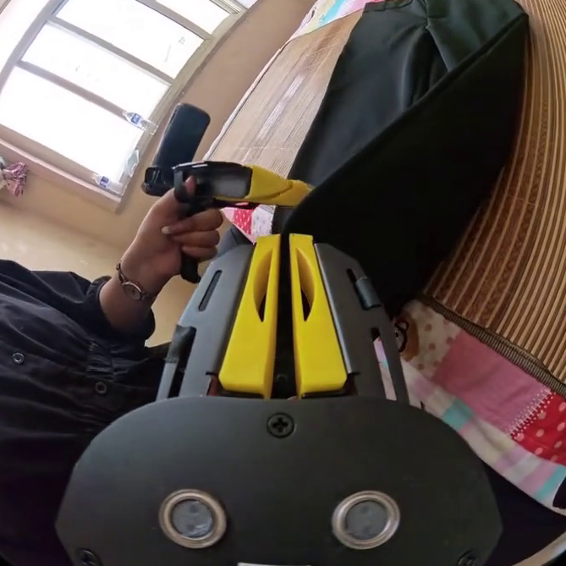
Determine whether pixel (x=308, y=415) or pixel (x=97, y=131) is closer to the camera.
Answer:
pixel (x=308, y=415)
Say how much deeper pixel (x=129, y=233) sits than pixel (x=223, y=356). Give it in cm.
Answer:
151.0cm
From this vantage point, how far off is pixel (x=125, y=217)? Give it in cm.
Answer:
150.8cm
Along the viewing direction, how far away is pixel (x=144, y=88)? Give it in cm.
Answer:
117.3cm
